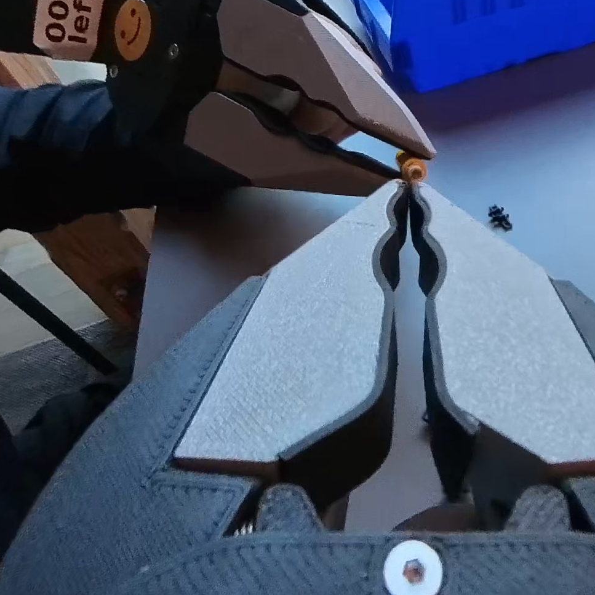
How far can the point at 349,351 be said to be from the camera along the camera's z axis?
82 mm

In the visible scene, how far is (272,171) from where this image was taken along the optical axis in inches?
6.98

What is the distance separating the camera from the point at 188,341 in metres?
0.089

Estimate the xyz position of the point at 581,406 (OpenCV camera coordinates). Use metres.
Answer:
(0.041, 0.016, 0.066)

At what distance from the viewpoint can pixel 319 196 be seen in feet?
1.105

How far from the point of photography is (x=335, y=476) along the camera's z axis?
2.94 inches

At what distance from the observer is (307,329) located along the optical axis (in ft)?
0.287

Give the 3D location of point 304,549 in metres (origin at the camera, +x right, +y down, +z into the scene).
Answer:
(0.002, 0.026, 0.056)

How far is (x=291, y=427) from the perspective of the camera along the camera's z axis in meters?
0.073

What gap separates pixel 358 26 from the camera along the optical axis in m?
0.497

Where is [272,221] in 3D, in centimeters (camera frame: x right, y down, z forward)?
(-1.3, -5.2, 33.5)

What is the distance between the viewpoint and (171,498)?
0.069 m
